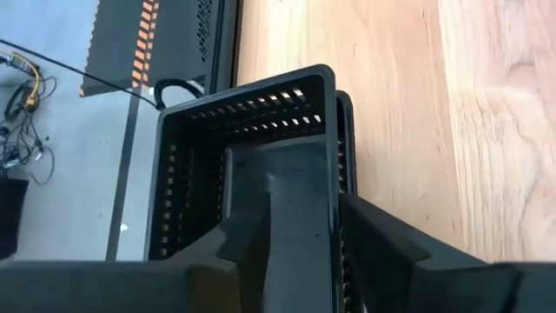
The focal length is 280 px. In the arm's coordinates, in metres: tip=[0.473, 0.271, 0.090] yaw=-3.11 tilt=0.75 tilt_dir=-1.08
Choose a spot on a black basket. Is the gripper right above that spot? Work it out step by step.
Black basket: at (279, 109)
Going straight down, the gripper lands at: (344, 224)
Gap right in the image: about -0.023 m
Gap up in the image: about 0.062 m
Image right, in the arm's axes = (cos(yaw), sin(yaw)) = (cos(-3.11), sin(-3.11)) = (-1.000, -0.032)
Image up, in the arm's axes = (-sin(yaw), cos(yaw)) = (0.032, -1.000)
Move = gap right * image right + gap up * image up = -0.023 * (-1.000, -0.032) + 0.062 * (0.032, -1.000) = (0.025, -0.061) m
Goal = tip + move = (0.473, 0.271) + (0.025, -0.061) = (0.498, 0.210) m
Distance to move = sqrt(0.025^2 + (-0.061)^2) = 0.066 m
Lined up (within 0.02 m)? 0.066 >= 0.02, so no
